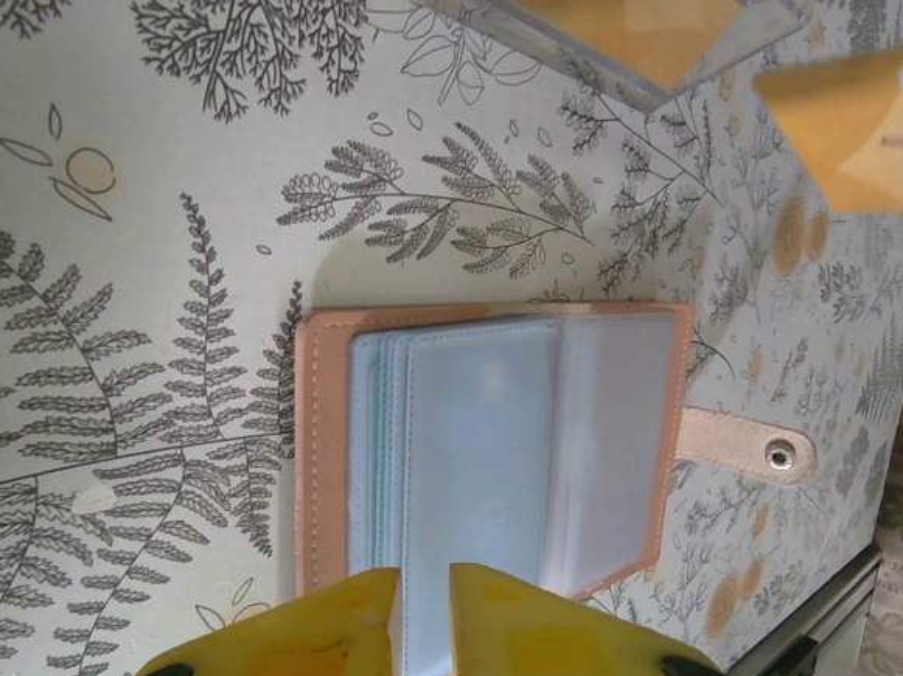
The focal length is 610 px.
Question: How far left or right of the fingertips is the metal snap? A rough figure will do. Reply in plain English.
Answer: The left/right gap between the gripper fingers and the metal snap measures 13 centimeters right.

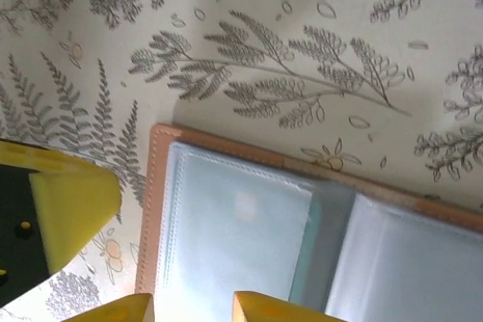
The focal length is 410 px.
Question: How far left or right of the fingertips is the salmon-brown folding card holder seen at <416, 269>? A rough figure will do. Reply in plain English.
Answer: The left/right gap between the gripper fingers and the salmon-brown folding card holder measures 7 centimeters right.

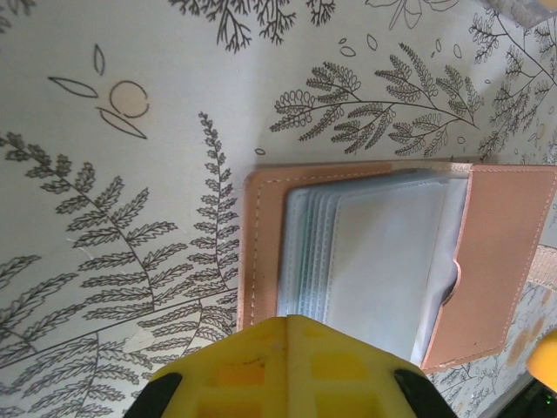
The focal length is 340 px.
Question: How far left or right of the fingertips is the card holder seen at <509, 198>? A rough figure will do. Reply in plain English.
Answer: The left/right gap between the gripper fingers and the card holder seen at <509, 198> measures 10 centimeters right.

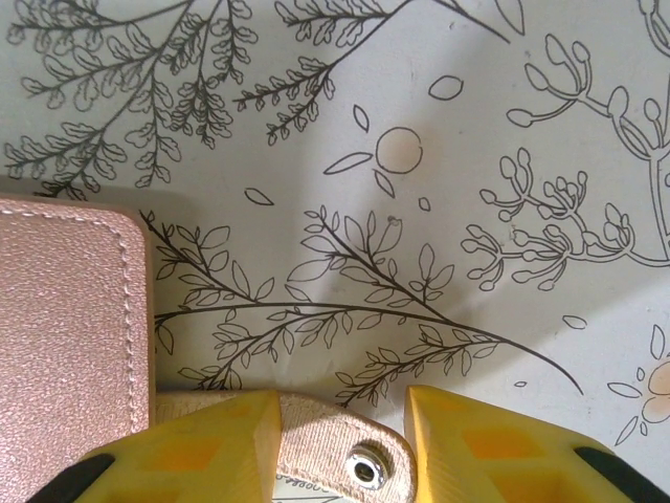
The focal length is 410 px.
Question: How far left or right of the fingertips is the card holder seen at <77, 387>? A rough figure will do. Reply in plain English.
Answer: The left/right gap between the gripper fingers and the card holder seen at <77, 387> measures 6 centimeters left.

